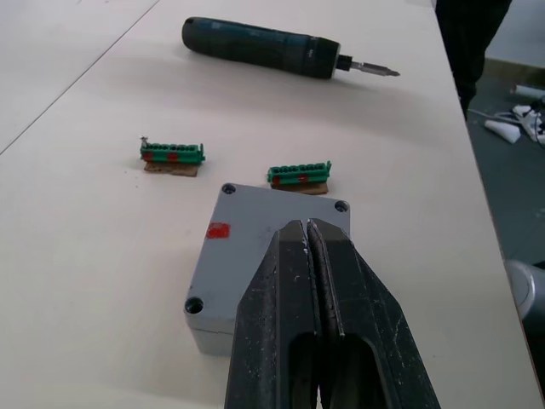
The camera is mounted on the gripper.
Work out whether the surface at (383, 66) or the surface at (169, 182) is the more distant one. The surface at (383, 66).
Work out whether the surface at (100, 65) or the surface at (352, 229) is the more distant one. The surface at (100, 65).
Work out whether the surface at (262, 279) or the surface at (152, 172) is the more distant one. The surface at (152, 172).
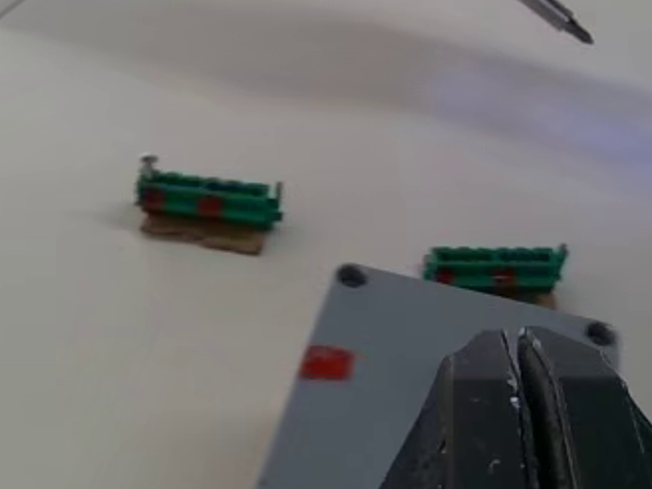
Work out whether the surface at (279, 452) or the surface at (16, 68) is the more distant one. The surface at (16, 68).
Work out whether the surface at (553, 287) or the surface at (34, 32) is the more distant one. The surface at (34, 32).
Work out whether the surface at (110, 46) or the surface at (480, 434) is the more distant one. The surface at (110, 46).
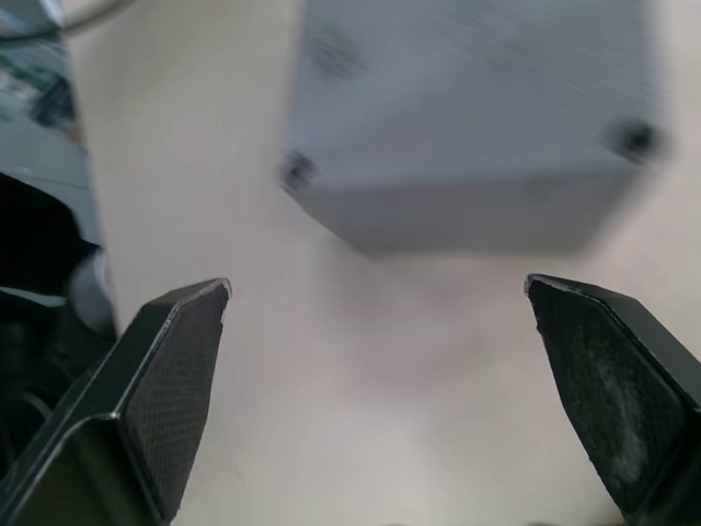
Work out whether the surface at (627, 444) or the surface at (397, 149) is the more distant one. The surface at (397, 149).
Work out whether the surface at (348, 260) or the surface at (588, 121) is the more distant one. The surface at (348, 260).
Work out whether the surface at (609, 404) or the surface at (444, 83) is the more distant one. The surface at (444, 83).
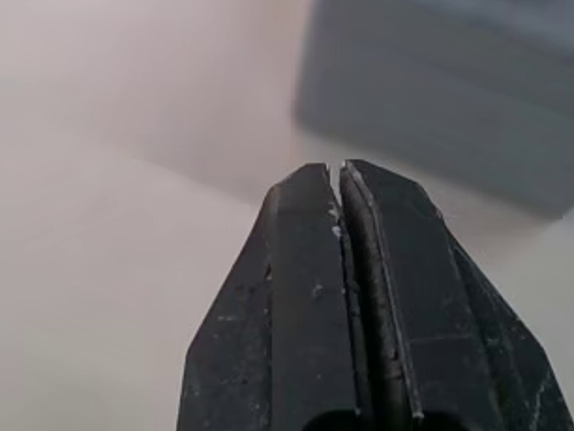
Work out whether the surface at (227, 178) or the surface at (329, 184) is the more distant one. The surface at (227, 178).
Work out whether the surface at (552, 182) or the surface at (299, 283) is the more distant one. The surface at (552, 182).
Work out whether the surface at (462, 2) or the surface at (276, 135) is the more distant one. The surface at (276, 135).
